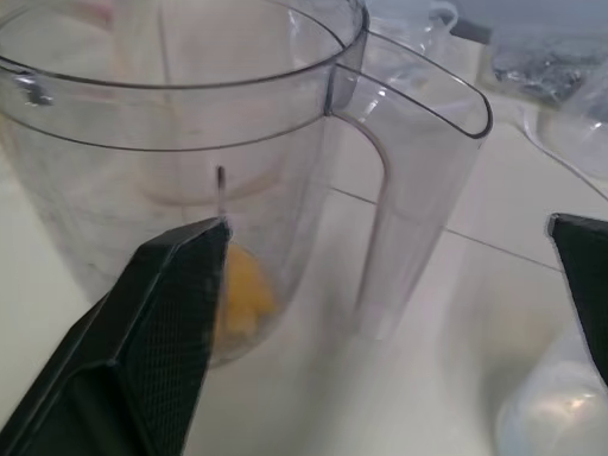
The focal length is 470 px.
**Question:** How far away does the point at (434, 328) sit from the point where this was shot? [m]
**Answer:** 0.288 m

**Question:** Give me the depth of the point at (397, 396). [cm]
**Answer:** 25.7 cm

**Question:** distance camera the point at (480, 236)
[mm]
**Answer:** 337 mm

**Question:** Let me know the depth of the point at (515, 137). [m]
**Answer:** 0.441 m

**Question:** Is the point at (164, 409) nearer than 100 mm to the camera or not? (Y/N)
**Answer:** Y

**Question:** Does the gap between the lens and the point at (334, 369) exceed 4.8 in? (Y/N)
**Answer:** Y

